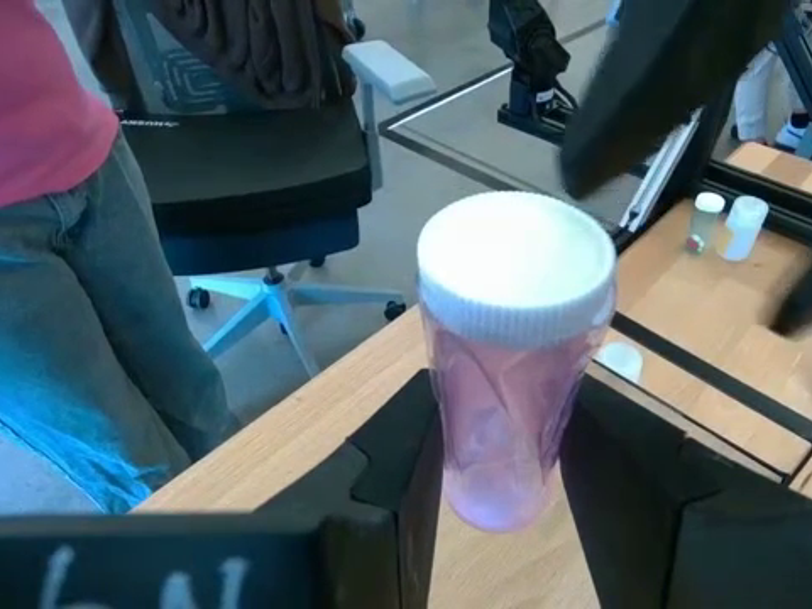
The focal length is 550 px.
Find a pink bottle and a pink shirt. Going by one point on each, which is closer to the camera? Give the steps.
Pink bottle: at (515, 251), depth ~ 7.1 cm
Pink shirt: at (14, 129), depth ~ 59.0 cm
Depths: 7.1 < 59.0
Closer: pink bottle
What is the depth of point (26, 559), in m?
0.03
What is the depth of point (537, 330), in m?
0.07
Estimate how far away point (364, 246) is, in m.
1.90
